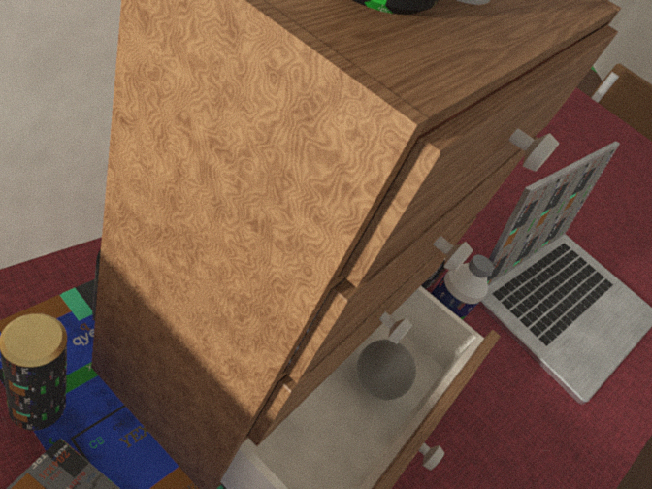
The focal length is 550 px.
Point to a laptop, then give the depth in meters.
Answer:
[563, 285], 0.974 meters

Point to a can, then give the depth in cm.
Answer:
(34,370), 44.9 cm

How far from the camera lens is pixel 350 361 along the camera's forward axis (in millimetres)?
708

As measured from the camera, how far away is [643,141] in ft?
5.147

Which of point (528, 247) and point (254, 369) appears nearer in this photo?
point (254, 369)

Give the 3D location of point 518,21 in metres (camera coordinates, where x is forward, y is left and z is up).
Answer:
(0.373, -0.127, 0.147)

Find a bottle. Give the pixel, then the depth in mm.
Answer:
[464,286], 755 mm

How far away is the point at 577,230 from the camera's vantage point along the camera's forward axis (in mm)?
1138

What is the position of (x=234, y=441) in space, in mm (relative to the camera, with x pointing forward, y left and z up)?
(460, 77, -166)

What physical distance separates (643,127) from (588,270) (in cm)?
116.2

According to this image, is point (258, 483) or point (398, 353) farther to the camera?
point (398, 353)

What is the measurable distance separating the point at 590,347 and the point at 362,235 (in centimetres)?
72.9

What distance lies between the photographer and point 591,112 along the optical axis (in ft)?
5.205

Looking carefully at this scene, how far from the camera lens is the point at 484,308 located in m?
0.878

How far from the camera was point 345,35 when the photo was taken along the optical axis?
27.0cm

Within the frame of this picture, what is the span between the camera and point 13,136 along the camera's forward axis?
0.872m

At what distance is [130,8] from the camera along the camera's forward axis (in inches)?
12.14

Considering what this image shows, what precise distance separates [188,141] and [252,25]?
91mm

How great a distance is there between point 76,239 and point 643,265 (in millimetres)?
1166

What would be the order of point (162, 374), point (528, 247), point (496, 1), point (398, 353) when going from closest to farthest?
point (496, 1)
point (162, 374)
point (398, 353)
point (528, 247)
